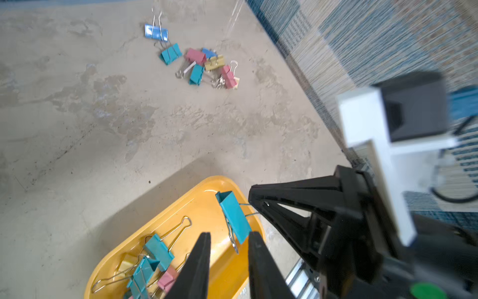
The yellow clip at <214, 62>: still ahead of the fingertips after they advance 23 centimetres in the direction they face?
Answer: Yes.
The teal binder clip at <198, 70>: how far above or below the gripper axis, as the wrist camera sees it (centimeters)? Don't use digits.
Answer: Up by six centimetres.
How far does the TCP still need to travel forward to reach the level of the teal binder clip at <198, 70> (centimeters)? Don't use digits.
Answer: Thirty-eight centimetres.
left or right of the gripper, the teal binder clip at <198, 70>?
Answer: Left.
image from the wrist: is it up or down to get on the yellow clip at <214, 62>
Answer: Up.
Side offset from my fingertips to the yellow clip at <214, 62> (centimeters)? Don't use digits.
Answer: Left by four centimetres.
